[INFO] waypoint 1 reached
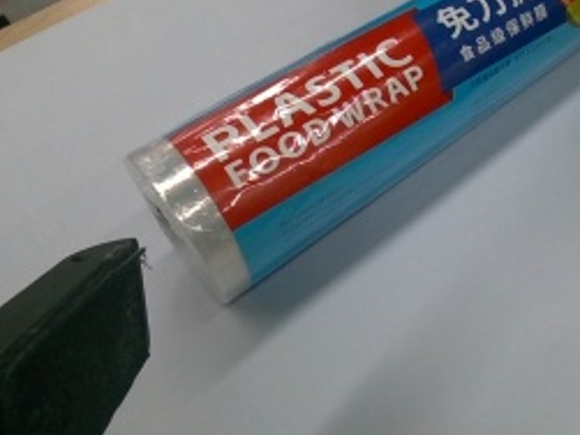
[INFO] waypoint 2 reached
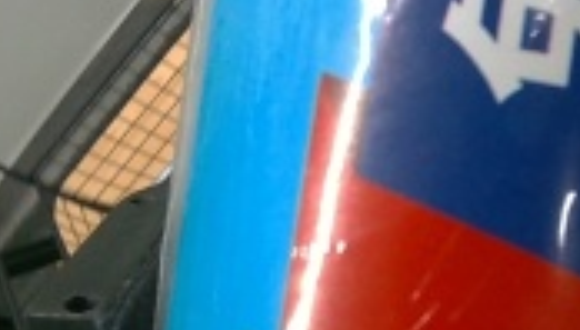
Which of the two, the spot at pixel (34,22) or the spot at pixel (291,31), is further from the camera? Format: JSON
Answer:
{"value": "spot at pixel (34,22)"}
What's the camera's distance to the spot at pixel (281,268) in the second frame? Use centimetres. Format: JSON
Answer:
{"value_cm": 6.0}
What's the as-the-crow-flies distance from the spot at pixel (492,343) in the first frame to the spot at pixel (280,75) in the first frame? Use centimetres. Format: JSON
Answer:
{"value_cm": 11.7}
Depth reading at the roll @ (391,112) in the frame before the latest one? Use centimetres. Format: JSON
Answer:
{"value_cm": 18.0}
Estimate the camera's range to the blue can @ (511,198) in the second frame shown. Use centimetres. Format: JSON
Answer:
{"value_cm": 5.5}
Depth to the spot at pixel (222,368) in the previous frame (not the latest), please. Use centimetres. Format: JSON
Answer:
{"value_cm": 17.1}
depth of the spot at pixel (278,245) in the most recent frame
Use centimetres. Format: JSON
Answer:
{"value_cm": 6.0}
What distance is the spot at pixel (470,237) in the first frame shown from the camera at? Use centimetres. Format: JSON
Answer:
{"value_cm": 18.7}
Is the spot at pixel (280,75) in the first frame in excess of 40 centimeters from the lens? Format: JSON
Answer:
{"value": false}
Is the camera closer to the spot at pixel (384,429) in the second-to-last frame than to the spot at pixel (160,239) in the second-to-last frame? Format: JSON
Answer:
{"value": true}
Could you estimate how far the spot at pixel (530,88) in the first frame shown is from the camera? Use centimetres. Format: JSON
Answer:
{"value_cm": 23.9}
